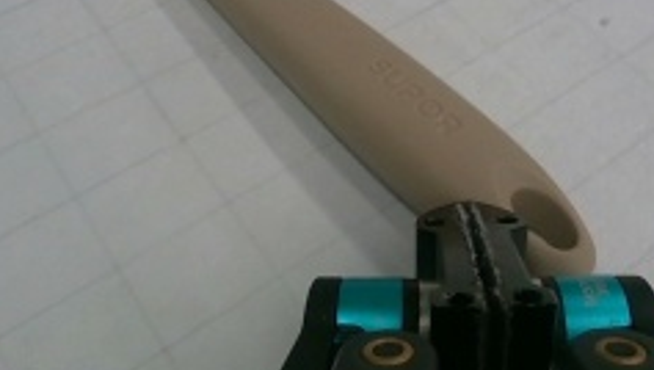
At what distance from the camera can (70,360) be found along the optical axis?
10.9 centimetres

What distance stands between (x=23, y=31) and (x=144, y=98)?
38mm

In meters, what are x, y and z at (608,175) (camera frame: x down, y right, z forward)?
(-0.002, 0.059, 0.120)

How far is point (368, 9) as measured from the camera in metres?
0.150

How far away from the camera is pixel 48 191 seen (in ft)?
0.421

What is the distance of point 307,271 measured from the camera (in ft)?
0.373

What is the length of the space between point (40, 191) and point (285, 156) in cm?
5.0

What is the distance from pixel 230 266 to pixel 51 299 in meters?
0.033

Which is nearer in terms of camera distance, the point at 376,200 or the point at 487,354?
the point at 487,354

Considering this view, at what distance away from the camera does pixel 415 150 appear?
0.104 meters

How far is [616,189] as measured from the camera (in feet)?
0.386

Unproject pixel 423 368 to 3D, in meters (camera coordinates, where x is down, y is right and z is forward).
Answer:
(0.019, 0.010, 0.061)

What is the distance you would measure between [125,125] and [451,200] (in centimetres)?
7.4

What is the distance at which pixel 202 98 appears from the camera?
0.454 ft

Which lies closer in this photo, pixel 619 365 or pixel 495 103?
pixel 619 365

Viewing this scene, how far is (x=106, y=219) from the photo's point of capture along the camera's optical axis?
0.124 m

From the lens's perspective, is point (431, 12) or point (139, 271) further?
point (431, 12)

